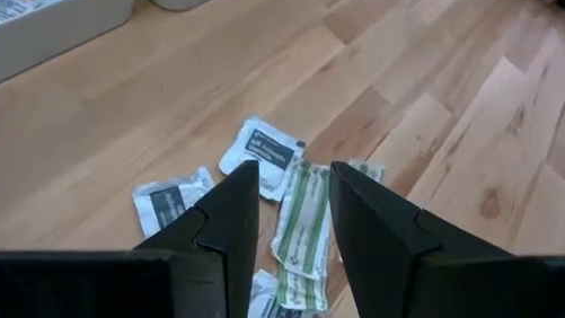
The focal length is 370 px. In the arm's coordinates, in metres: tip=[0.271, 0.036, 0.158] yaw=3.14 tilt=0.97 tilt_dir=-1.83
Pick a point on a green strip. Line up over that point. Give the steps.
Green strip: at (300, 222)
Where the gripper would land: (194, 272)
Offset right in the image ≈ 0.072 m
Offset up in the image ≈ 0.036 m
Image right, in the arm's axes = (cos(yaw), sin(yaw)) = (cos(3.14), sin(3.14)) = (-1.000, 0.002)
Image up, in the arm's axes = (-sin(yaw), cos(yaw)) = (-0.002, -1.000)
Move = offset right × image right + offset up × image up = 0.072 × (-1.000, 0.002) + 0.036 × (-0.002, -1.000) = (-0.072, -0.036) m
Goal = tip + move = (0.271, 0.036) + (-0.072, -0.036) = (0.199, 0.000) m
Length of the move = √((-0.072)² + (-0.036)²) = 0.080 m
Lined up to begin with (within 0.02 m)? 0.080 ≥ 0.02, so no
